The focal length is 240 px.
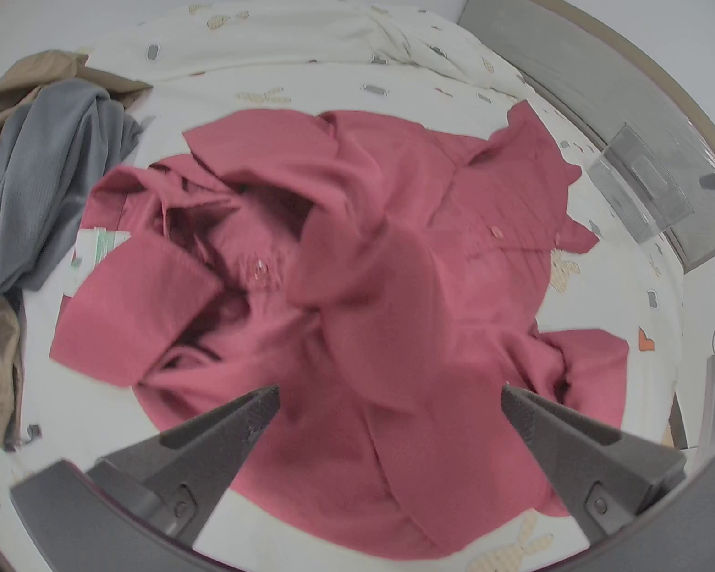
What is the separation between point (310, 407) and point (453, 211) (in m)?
0.17

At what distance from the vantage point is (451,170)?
0.18 metres

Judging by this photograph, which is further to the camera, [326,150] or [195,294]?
[326,150]

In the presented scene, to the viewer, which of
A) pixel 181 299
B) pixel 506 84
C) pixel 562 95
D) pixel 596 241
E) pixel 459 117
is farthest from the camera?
pixel 562 95

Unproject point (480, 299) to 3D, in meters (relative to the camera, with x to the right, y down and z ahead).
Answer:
(0.079, 0.009, 0.141)

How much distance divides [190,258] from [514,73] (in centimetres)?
79.8

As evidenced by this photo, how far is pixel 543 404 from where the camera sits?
0.06 metres

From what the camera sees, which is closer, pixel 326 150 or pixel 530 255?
pixel 326 150

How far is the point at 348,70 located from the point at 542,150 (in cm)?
35.2

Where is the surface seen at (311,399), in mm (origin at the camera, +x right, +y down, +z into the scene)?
(-26, 62, 125)

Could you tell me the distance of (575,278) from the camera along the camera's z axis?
0.21 m

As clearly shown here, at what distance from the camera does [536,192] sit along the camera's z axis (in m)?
0.20

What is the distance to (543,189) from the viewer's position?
0.21 meters

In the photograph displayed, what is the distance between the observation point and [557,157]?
0.794ft

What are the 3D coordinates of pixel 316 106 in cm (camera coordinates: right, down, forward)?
(-5.8, -22.7, 25.7)

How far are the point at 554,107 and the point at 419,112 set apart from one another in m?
0.83

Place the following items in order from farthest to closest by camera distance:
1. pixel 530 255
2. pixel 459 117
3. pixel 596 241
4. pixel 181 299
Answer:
pixel 459 117
pixel 596 241
pixel 530 255
pixel 181 299

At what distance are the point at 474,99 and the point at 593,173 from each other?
0.32 m

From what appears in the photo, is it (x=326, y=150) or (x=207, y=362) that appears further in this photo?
(x=326, y=150)

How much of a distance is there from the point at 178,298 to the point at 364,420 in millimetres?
116

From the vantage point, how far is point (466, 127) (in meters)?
0.30

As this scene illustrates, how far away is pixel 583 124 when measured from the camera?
512 mm

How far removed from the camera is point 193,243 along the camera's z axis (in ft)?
0.44
